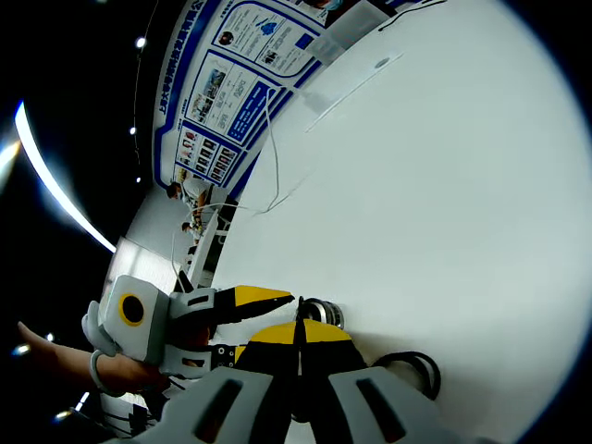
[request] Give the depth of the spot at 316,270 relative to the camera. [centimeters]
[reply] 18.3 centimeters.
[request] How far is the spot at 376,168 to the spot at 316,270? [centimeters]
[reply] 11.3 centimeters.
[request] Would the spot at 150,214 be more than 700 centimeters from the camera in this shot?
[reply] No.
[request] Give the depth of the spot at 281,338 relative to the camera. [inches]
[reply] 3.2 inches.
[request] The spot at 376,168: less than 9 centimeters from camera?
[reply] No.
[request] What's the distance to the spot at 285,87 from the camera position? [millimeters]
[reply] 1711 millimeters.
